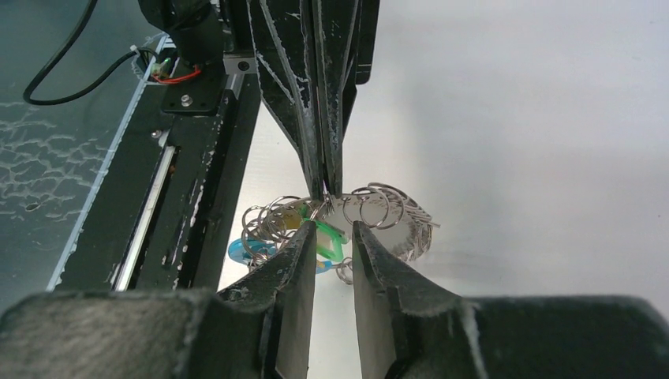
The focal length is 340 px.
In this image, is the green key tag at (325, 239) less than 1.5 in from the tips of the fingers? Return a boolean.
True

